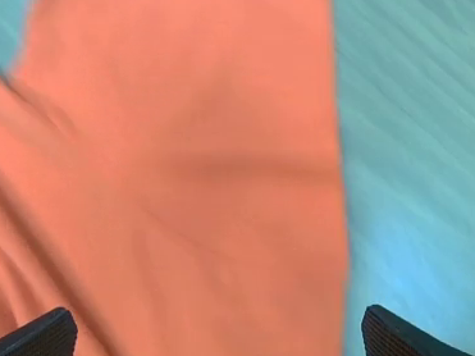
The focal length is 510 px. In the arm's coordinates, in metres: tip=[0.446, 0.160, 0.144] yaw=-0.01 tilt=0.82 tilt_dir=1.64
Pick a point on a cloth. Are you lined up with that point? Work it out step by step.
Cloth: at (147, 186)
Spot straight below the gripper: (245, 275)
Error right in the picture ≈ -0.051 m
Error up in the picture ≈ 0.047 m
Picture right, in the arm's axes = (cos(yaw), sin(yaw)) = (cos(-0.01), sin(-0.01)) = (1.000, -0.010)
Picture up, in the arm's axes = (-sin(yaw), cos(yaw)) = (0.010, 1.000)
Move = error right × picture right + error up × picture up = -0.051 × (1.000, -0.010) + 0.047 × (0.010, 1.000) = (-0.051, 0.048) m
New position = tip + move = (0.446, 0.160) + (-0.051, 0.048) = (0.395, 0.208) m
Distance to move = √((-0.051)² + 0.048²) = 0.070 m
Lined up (within 0.02 m)? 0.070 ≥ 0.02, so no
